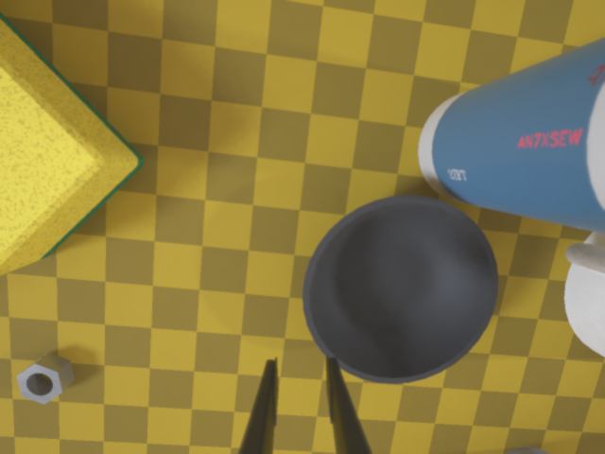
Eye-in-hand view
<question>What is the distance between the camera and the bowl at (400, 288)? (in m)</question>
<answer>About 0.171 meters</answer>
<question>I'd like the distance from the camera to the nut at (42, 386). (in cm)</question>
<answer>About 16.8 centimeters</answer>
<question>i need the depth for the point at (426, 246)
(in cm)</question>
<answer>About 16.6 centimeters</answer>
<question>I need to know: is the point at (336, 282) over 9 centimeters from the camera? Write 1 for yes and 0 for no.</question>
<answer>1</answer>
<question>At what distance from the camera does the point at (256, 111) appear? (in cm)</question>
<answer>About 15.4 centimeters</answer>
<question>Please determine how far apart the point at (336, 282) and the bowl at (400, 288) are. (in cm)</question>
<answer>About 3.4 centimeters</answer>
